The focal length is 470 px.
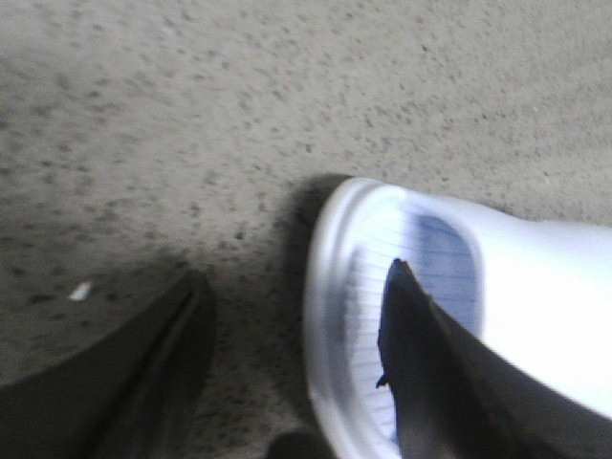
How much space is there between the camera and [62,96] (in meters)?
0.113

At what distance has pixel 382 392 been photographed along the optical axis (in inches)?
5.23

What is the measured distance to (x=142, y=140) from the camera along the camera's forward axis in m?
0.124

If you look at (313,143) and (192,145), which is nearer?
(192,145)

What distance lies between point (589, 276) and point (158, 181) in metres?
0.139

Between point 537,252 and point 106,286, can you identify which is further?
point 537,252

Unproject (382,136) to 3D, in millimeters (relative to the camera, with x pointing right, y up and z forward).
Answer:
(30, 28, 182)

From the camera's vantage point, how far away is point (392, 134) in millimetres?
186

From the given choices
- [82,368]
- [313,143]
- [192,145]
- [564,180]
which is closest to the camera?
[82,368]

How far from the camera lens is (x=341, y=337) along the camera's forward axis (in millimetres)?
125

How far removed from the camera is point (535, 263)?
147mm

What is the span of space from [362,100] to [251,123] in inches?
2.05

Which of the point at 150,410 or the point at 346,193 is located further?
the point at 346,193

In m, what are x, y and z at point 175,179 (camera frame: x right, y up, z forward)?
(-0.036, 0.008, 0.128)

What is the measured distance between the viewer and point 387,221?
143 mm

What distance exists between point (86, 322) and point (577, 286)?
0.473 feet

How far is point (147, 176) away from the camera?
12.4 cm

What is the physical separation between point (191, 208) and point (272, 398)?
0.198ft

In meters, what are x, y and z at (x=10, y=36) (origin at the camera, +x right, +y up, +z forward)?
(-0.068, 0.039, 0.108)

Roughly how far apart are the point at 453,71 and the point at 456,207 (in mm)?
93

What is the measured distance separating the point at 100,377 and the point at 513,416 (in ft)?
0.200

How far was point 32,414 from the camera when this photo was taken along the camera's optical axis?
63 mm

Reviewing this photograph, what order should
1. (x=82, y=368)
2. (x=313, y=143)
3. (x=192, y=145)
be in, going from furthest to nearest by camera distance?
1. (x=313, y=143)
2. (x=192, y=145)
3. (x=82, y=368)
